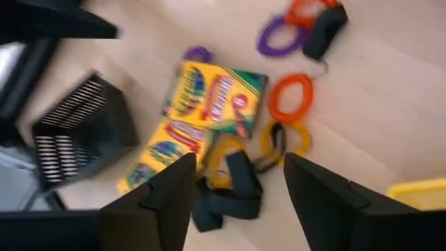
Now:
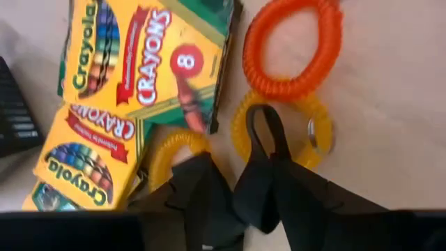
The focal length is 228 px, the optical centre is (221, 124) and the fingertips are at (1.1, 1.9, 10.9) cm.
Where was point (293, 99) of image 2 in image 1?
[291, 122]
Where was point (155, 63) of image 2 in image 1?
[223, 101]
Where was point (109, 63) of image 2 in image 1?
[198, 99]
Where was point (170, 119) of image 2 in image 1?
[228, 129]
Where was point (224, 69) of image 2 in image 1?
[258, 106]
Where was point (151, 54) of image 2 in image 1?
[221, 97]
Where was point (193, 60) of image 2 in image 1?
[243, 101]
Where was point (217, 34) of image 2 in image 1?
[256, 90]
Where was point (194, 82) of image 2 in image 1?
[243, 112]
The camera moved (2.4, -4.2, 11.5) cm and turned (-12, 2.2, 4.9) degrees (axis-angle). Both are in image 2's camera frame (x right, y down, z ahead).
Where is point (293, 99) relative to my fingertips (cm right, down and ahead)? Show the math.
Match in image 1: (291, 122)
Lens distortion: small
Without the rotation = (291, 122) rotated by (12, -2.2, -4.9) degrees = (281, 68)
Disparity in y = 68 - 99 = -31 px
Pixels from centre = 68 - 124 = -56 px
Depth = (focal length * move down - pixels from centre * move ahead) / disparity = (228 * (-4.2) - (-56) * 11.5) / (-31) = (-957.6 - (-644)) / (-31) = -313.6 / (-31) = 10.1 cm
Right of the camera = (x - centre x) * depth / focal length = (293 - 221) * 10.1 / 228 = 3.2 cm
Down from the camera = (y - centre y) * depth / focal length = (99 - 124) * 10.1 / 228 = -1.1 cm
From the fingertips = (right, down, depth) - fingertips = (3.2, -1.1, 10.1) - (1.1, 1.9, 10.9) = (2.1, -3.0, -0.8) cm
Is that point where the fingertips would close? no
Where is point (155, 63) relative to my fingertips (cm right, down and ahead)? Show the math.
Match in image 1: (223, 101)
Lens distortion: small
Without the rotation = (223, 101) rotated by (12, -2.2, -4.9) degrees = (210, 51)
Disparity in x = 210 - 155 = 55 px
Pixels from centre = 210 - 221 = -11 px
Depth = (focal length * move right - pixels from centre * move ahead) / disparity = (228 * 2.4 - (-11) * 11.5) / 55 = (547.2 - (-126.5)) / 55 = 673.7 / 55 = 12.2 cm
Right of the camera = (x - centre x) * depth / focal length = (155 - 221) * 12.2 / 228 = -3.5 cm
Down from the camera = (y - centre y) * depth / focal length = (63 - 124) * 12.2 / 228 = -3.3 cm
From the fingertips = (right, down, depth) - fingertips = (-3.5, -3.3, 12.2) - (1.1, 1.9, 10.9) = (-4.6, -5.2, 1.3) cm
Is that point where the fingertips would close? no
